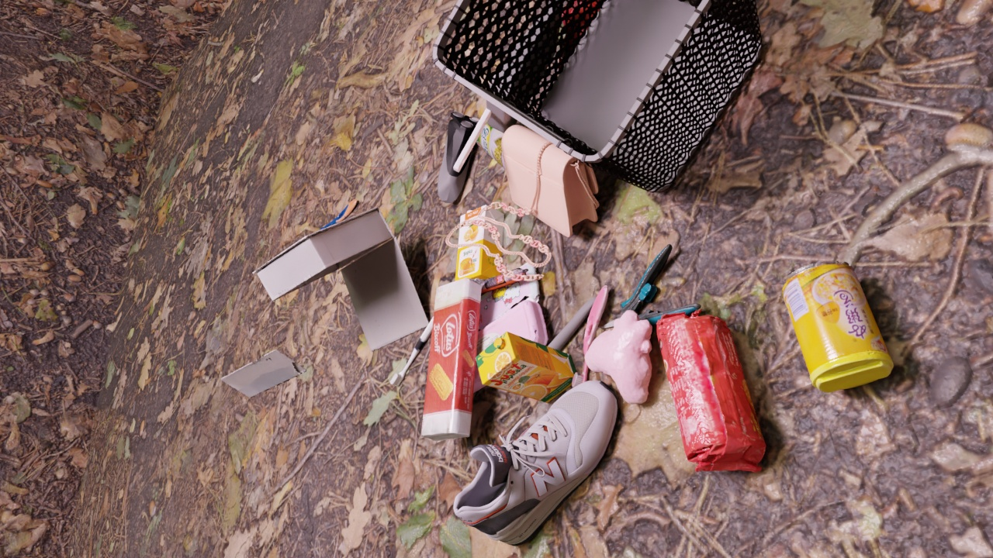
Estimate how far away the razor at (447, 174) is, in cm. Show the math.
Opposite edges: (465, 115), (449, 203)
Actual size across the view ≈ 15.2 cm
Size in the image = √((465 - 449)² + (203 - 115)²) = 89 px
Focal length ≈ 710 px
Distance from the camera = focal length × actual size / size in the image = 710 × 15.2 / 89 = 121.3 cm
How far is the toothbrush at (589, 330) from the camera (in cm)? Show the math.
Opposite edges: (603, 286), (578, 384)
Actual size across the view ≈ 12.5 cm
Size in the image = √((603 - 578)² + (384 - 286)²) = 101 px
Distance from the camera = focal length × actual size / size in the image = 710 × 12.5 / 101 = 87.9 cm
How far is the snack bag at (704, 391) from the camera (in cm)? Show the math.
Opposite edges: (694, 312), (731, 470)
Actual size across the view ≈ 16.3 cm
Size in the image = √((731 - 694)² + (470 - 312)²) = 162 px
Distance from the camera = focal length × actual size / size in the image = 710 × 16.3 / 162 = 71.4 cm
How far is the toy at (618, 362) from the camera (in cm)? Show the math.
Opposite edges: (628, 310), (629, 403)
Actual size across the view ≈ 10.7 cm
Size in the image = √((629 - 628)² + (403 - 310)²) = 93 px
Distance from the camera = focal length × actual size / size in the image = 710 × 10.7 / 93 = 81.7 cm
